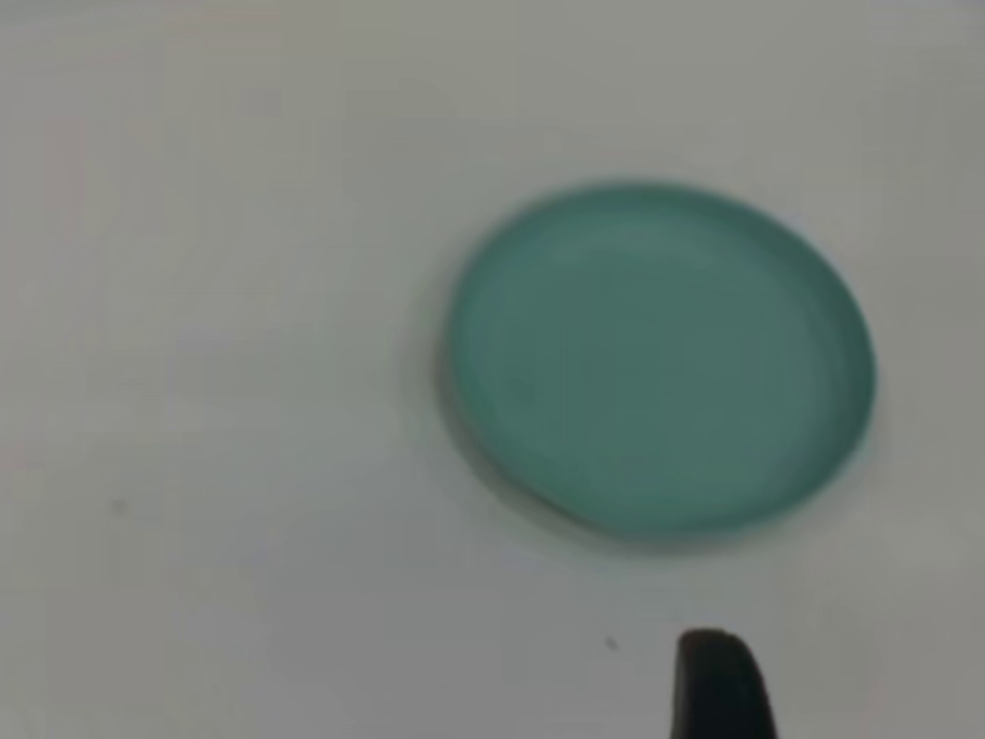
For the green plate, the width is 0.196m.
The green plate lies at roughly 0.521m from the camera.
